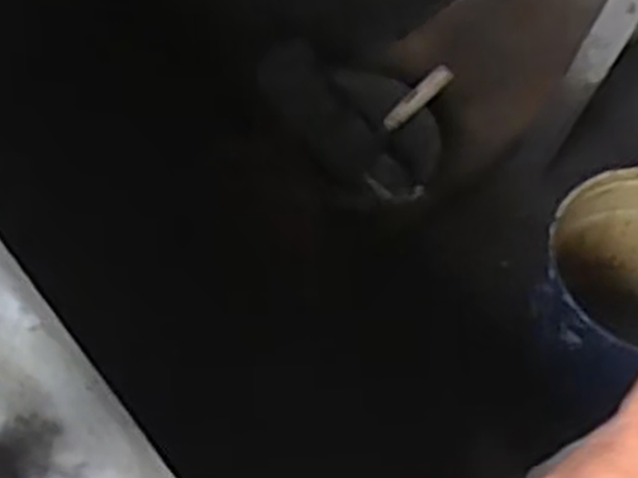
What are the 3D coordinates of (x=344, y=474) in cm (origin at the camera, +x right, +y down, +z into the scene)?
(3.9, 35.7, 145.5)

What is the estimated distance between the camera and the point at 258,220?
4.901ft

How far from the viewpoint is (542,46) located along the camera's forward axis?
1.799 meters

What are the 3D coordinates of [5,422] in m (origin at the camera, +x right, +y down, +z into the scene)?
(-0.174, 0.101, 0.526)

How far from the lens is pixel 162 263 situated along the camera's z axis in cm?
147.1

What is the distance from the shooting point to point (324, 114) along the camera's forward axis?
5.045 ft

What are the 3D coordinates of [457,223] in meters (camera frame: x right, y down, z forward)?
(0.227, -0.027, 1.540)

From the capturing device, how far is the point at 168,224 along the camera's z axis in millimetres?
1462

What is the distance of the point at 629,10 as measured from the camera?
4.339 ft

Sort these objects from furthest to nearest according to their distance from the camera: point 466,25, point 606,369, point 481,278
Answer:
point 466,25
point 481,278
point 606,369

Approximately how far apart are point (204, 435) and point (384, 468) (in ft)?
0.920

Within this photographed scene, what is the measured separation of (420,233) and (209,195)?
35.1cm

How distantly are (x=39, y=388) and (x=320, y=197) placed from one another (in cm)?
98.8

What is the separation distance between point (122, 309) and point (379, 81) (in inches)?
22.20

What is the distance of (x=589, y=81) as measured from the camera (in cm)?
148.8

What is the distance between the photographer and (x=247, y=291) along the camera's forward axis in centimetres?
150.3

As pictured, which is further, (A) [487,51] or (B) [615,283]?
(A) [487,51]

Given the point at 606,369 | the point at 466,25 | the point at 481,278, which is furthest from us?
the point at 466,25

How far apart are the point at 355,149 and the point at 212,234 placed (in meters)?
0.274

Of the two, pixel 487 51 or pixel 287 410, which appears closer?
pixel 287 410

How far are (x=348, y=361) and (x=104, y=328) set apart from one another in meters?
0.389

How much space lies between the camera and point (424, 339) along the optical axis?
1.534 m

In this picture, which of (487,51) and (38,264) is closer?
(38,264)
